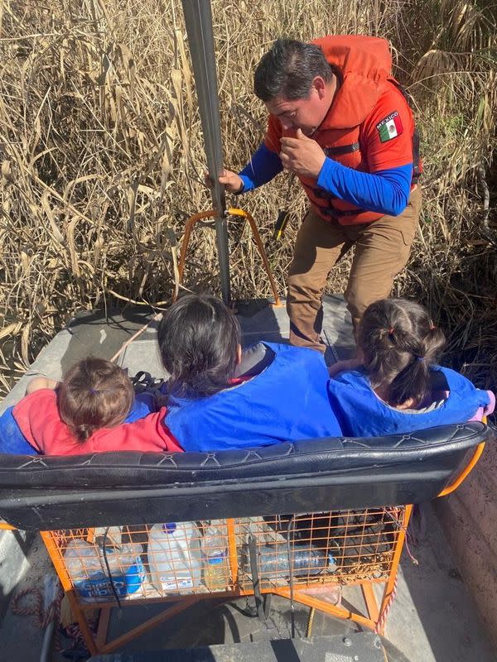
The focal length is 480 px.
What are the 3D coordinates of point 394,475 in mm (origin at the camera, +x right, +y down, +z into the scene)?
(312, 309, 1025)

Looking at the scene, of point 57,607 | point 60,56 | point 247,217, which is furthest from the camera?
point 60,56

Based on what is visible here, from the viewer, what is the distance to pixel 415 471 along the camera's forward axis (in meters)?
1.03

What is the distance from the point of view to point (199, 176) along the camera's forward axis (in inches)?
105

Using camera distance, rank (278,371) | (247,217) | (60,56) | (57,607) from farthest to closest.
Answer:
(60,56) > (247,217) > (57,607) > (278,371)

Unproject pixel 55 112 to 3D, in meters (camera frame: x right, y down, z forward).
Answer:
(-1.13, -1.28, 2.81)

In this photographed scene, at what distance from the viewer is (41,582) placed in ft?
6.49

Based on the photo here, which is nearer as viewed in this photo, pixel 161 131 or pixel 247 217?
pixel 247 217

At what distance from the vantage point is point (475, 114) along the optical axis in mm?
2949

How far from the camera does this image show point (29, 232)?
2.63 metres

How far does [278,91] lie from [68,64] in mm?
1572

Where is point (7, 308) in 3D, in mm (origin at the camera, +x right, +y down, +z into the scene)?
(-1348, -127, 2678)

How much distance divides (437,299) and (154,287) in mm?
1735

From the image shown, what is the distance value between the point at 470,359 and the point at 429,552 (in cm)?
113

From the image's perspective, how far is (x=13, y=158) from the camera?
2395 mm

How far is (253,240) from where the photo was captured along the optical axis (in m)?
3.01

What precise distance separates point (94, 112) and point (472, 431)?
2.62 m

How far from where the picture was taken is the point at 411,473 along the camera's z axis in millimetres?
1030

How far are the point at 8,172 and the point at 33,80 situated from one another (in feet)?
2.53

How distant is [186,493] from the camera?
39.7 inches

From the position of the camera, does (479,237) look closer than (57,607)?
No

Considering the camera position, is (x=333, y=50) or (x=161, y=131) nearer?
(x=333, y=50)

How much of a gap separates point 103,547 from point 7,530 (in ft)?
3.16
